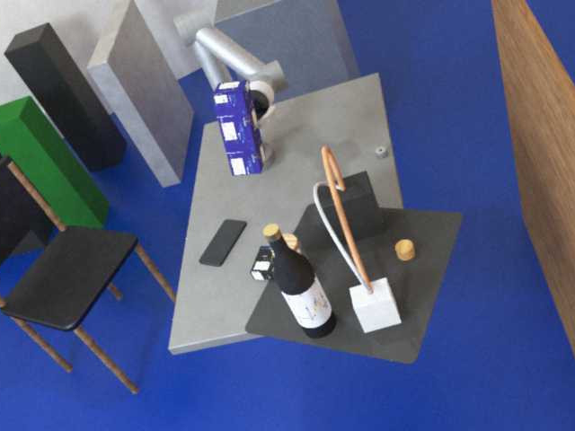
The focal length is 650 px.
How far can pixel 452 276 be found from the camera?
93.01 inches

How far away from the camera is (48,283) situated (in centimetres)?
237.6

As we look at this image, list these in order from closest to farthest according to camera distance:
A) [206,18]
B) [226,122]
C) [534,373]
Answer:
[226,122] → [206,18] → [534,373]

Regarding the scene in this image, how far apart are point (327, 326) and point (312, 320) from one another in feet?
0.15

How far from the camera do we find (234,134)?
1413mm

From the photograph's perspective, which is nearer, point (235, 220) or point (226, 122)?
point (226, 122)

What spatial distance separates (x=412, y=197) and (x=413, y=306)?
55.65 inches

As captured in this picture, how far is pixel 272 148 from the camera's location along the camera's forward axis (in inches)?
72.70

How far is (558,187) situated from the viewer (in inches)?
60.83

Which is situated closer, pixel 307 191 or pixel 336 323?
pixel 336 323

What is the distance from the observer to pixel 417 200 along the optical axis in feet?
8.82

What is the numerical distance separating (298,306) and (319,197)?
0.937ft

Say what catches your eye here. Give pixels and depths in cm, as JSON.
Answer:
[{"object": "phone", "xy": [223, 242], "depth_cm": 167.1}, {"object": "bottle", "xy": [300, 286], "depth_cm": 125.4}, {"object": "cylinder", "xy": [405, 250], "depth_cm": 142.3}, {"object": "box", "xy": [239, 127], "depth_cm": 140.2}]

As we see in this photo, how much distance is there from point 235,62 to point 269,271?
0.53 m

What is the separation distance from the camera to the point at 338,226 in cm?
148.5

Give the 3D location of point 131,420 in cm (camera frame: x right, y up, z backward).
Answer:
(-57.9, -76.2, -239.1)

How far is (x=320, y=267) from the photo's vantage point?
150.7cm

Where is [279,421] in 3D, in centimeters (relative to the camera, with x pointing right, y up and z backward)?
(-2.6, -69.4, -218.1)
